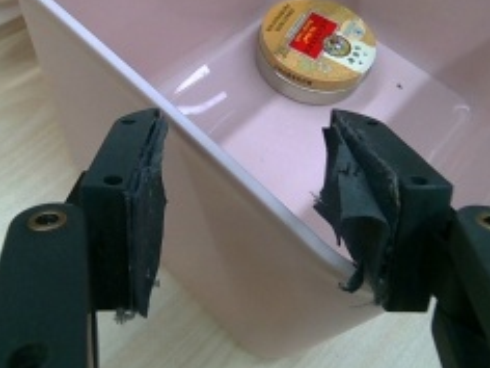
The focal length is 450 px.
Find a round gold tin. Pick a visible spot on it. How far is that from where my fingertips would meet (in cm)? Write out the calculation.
Where the fingertips would meet: at (245, 154), depth ≈ 11.4 cm
Round gold tin: at (316, 48), depth ≈ 26.3 cm
Forward = object depth - fingertip depth = 26.3 - 11.4 = 14.9 cm
Right of the fingertips ≈ 5.4 cm
Down from the fingertips ≈ -5.2 cm
Straight-line distance = √(forward² + right² + down²) = √(14.9² + 5.4² + (-5.2)²) = 16.7 cm
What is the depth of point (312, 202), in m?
0.232
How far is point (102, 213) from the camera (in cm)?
7.2
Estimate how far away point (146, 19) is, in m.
0.229
